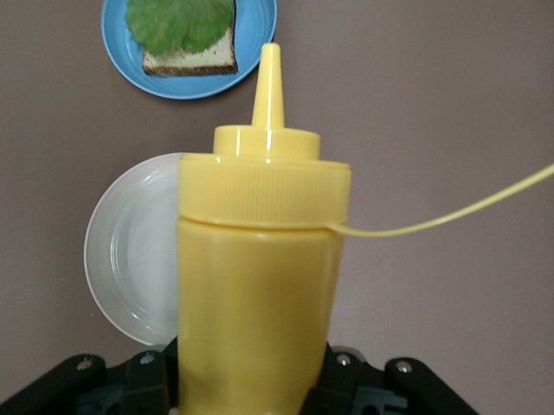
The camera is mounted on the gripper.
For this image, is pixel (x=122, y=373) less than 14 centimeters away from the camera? Yes.
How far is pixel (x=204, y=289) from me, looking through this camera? Roughly 8 centimeters.
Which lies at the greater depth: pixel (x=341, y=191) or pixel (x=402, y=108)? Pixel (x=402, y=108) is the more distant one.
